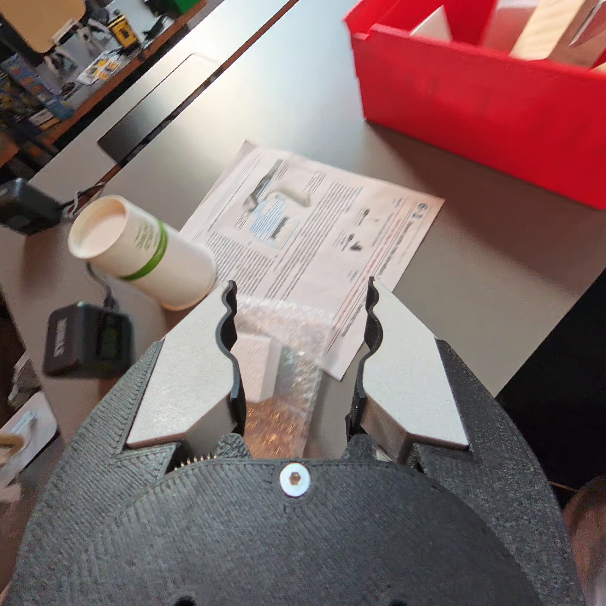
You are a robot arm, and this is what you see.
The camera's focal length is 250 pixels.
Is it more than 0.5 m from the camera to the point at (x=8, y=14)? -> Yes.
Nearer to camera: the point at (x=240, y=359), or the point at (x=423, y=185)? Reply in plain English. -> In the comparison between the point at (x=240, y=359) and the point at (x=423, y=185), the closer to the camera is the point at (x=240, y=359).
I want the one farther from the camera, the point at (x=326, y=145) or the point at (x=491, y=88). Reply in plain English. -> Of the point at (x=326, y=145) and the point at (x=491, y=88), the more remote from the camera is the point at (x=326, y=145).
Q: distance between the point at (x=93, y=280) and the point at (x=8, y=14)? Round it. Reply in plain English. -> The real-world distance between the point at (x=93, y=280) and the point at (x=8, y=14) is approximately 1.61 m.
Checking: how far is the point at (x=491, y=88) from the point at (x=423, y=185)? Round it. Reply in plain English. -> A string stretched from the point at (x=491, y=88) to the point at (x=423, y=185) would measure 0.09 m.
